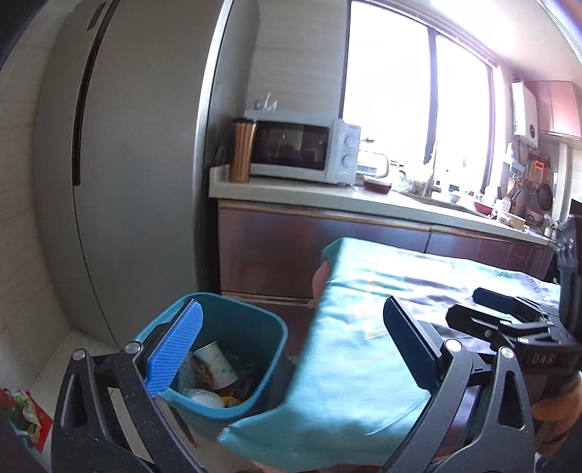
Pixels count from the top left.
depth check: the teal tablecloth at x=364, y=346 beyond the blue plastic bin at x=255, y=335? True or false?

false

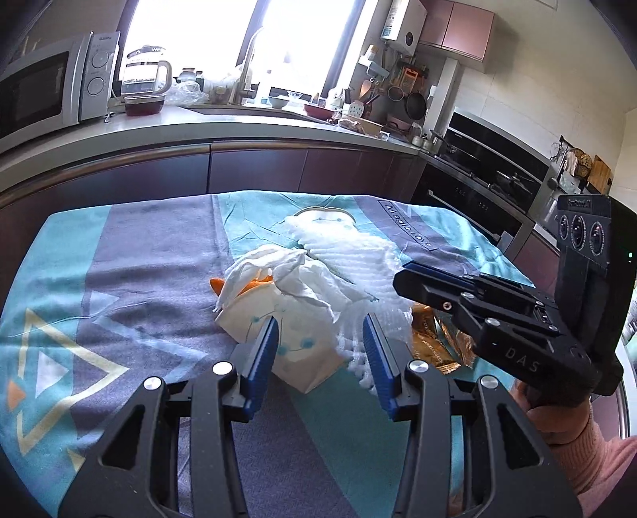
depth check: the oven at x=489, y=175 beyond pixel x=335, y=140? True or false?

true

